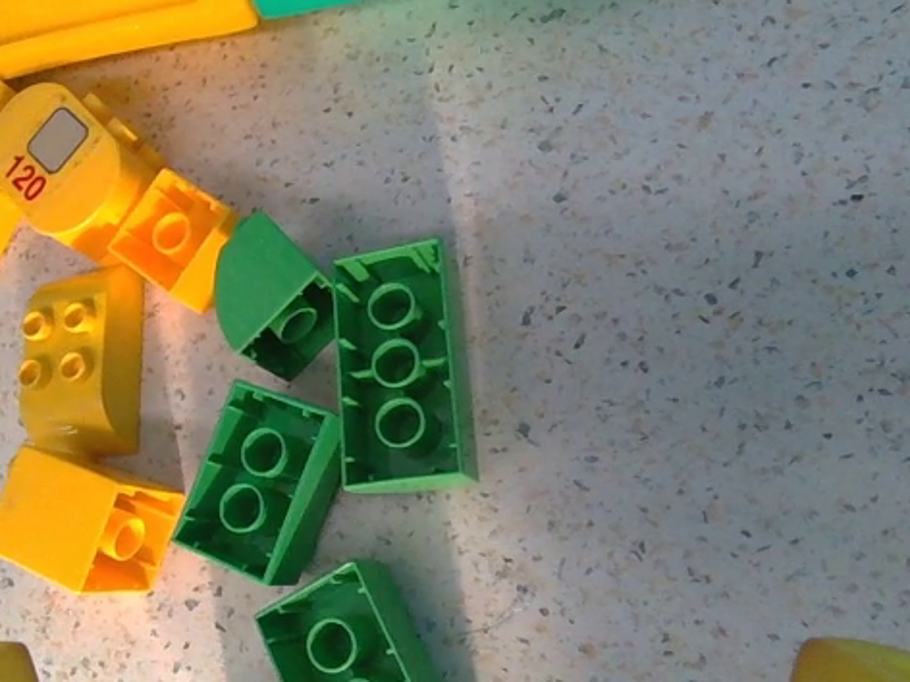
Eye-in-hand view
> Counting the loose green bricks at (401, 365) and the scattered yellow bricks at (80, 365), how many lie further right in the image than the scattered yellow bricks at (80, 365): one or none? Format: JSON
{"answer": "one"}
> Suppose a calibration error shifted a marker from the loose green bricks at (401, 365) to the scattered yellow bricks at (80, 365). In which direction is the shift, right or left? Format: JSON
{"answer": "left"}
